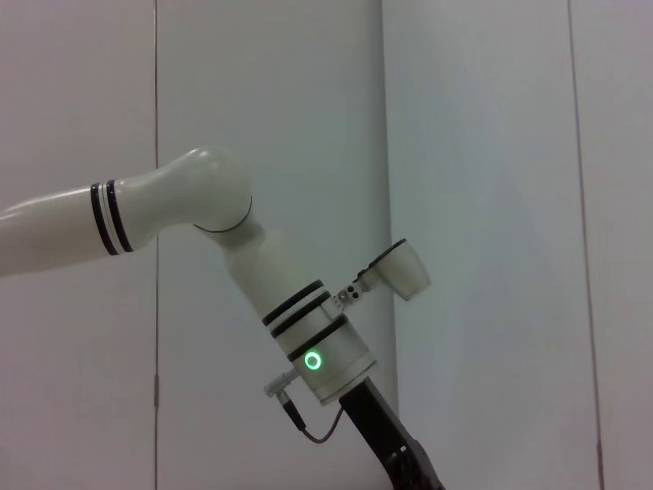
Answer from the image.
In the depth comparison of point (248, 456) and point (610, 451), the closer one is point (610, 451).
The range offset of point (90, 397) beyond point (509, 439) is 133 millimeters.
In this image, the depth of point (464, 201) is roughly 787 millimeters.
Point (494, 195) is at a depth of 733 millimeters.
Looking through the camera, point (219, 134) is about 952 millimeters away.
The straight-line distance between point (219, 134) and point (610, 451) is 677 millimeters.
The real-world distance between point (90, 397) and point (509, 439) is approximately 546 millimeters.
